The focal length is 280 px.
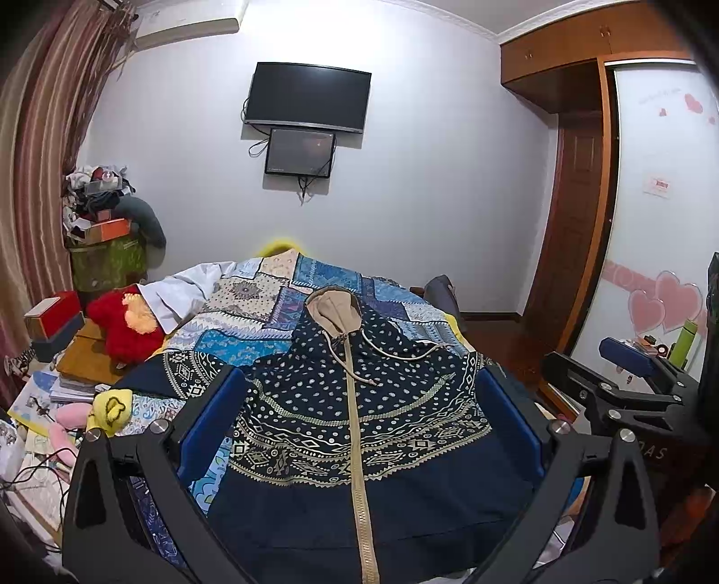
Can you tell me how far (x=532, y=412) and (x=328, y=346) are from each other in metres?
0.575

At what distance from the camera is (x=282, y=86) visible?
132.1 cm

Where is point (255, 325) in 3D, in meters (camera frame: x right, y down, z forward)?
(-0.278, 0.094, 0.691)

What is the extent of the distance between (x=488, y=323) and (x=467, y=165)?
135.7 cm

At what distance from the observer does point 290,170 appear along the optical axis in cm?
152.2

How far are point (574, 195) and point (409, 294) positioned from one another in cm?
191.3

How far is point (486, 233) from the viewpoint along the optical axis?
2.018m

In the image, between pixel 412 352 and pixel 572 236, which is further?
pixel 572 236

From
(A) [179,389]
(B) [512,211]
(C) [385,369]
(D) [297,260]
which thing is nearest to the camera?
(A) [179,389]

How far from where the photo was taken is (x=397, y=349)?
0.630 metres

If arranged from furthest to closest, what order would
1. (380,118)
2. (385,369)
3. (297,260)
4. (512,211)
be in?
(512,211), (380,118), (297,260), (385,369)

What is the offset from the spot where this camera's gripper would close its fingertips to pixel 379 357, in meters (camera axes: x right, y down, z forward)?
(0.045, 0.119, 0.478)

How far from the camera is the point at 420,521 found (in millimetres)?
198

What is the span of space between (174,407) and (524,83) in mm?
2675

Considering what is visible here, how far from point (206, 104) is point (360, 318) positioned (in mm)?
1721

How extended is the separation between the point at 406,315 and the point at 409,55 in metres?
1.852

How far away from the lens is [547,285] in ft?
6.609

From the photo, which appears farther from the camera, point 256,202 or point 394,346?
point 256,202

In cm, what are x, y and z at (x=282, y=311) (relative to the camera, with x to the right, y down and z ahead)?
(-23.6, 6.8, 82.1)

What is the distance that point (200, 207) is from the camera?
152.2 cm

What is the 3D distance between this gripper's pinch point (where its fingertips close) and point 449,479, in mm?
237

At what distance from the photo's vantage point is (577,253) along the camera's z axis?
1.675 metres

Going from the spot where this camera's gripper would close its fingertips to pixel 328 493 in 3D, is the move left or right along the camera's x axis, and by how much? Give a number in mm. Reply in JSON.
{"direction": "left", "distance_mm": 35}

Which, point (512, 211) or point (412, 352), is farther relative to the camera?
point (512, 211)

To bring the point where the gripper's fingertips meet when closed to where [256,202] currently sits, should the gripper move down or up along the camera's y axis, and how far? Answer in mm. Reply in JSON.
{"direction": "up", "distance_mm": 594}

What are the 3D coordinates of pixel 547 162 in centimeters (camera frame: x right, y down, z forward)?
(173.6, -117.9, 190.5)

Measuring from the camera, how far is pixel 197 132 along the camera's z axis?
1341 millimetres
